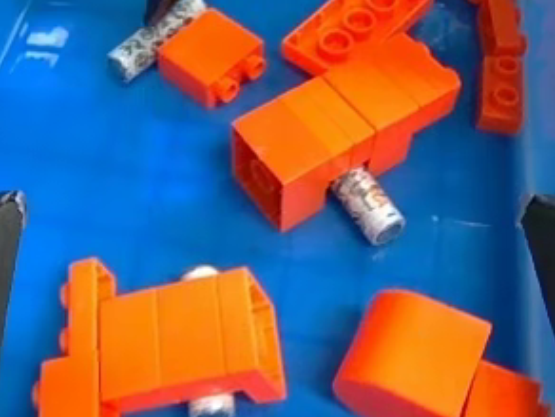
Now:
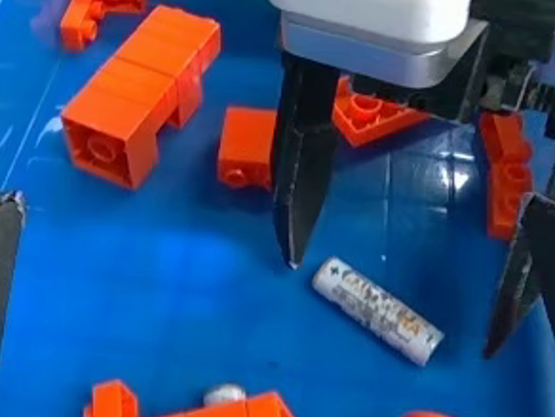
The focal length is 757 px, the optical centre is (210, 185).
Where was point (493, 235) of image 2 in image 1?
[481, 127]
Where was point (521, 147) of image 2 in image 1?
[516, 40]
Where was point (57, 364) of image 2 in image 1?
[41, 246]
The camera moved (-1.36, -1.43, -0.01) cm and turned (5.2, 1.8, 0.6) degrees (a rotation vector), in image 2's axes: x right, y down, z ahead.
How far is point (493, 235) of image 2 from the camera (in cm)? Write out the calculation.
In image 1: (481, 127)
Lens distortion: small
Corrected for the turn = (481, 127) rotated by (-5.2, -1.8, -0.6) degrees = (453, 193)
Parallax in y = 193 - 235 = -42 px
Pixels from centre = 193 - 185 = 8 px
Depth = (focal length · move down - pixels from centre · move ahead) / parallax = (757 · (-1.43) - 8 · (-0.01)) / (-42) = (-1082.51 - (-0.08)) / (-42) = -1082.43 / (-42) = 25.8 cm
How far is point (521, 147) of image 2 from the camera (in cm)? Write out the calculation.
In image 1: (516, 40)
Lens distortion: small
Corrected for the turn = (516, 40) rotated by (-5.2, -1.8, -0.6) degrees = (484, 109)
Parallax in y = 109 - 147 = -38 px
Pixels from centre = 109 - 185 = -76 px
Depth = (focal length · move down - pixels from centre · move ahead) / parallax = (757 · (-1.43) - (-76) · (-0.01)) / (-38) = (-1082.51 - 0.76) / (-38) = -1083.27 / (-38) = 28.5 cm
